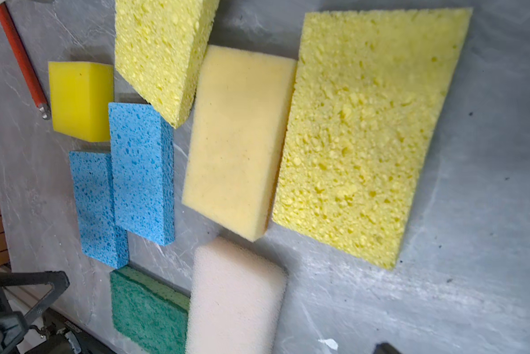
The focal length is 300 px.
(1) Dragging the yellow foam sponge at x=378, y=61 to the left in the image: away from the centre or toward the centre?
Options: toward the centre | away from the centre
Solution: toward the centre
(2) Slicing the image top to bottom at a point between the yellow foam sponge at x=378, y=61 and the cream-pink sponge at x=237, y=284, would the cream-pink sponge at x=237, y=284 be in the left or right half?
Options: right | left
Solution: left
